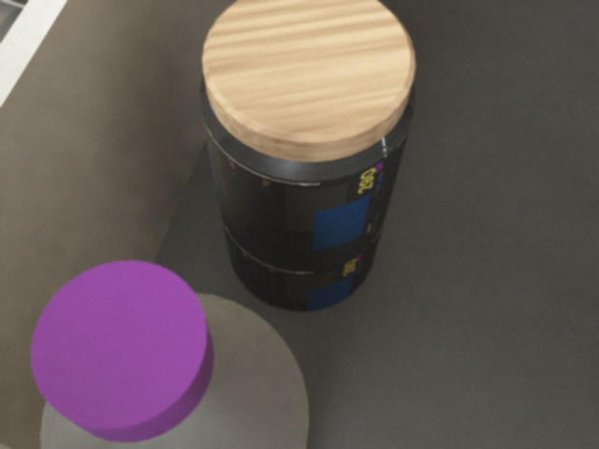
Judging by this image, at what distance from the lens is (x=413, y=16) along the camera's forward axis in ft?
1.43

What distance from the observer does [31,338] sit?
0.23 m

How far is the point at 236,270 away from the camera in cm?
33.0

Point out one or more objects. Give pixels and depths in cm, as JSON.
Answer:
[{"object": "bottle", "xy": [158, 367], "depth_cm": 11.0}]

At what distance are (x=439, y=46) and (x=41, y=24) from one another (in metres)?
0.29

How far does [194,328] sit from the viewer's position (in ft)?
0.37

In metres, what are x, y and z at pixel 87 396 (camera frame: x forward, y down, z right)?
(0.107, 0.028, -0.035)

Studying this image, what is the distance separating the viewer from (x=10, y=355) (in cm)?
22.2

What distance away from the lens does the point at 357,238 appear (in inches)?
10.63

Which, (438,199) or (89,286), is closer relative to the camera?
(89,286)

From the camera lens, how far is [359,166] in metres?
0.22

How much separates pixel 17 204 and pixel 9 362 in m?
0.06

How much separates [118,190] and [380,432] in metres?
0.16

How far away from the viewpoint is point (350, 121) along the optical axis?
0.21 meters

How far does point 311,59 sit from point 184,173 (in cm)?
16.2

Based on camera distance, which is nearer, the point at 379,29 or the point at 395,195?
the point at 379,29

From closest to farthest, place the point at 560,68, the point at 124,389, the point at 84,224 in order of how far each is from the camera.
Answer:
1. the point at 124,389
2. the point at 84,224
3. the point at 560,68

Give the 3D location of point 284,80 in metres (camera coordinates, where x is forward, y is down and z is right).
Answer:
(0.213, -0.047, -0.005)
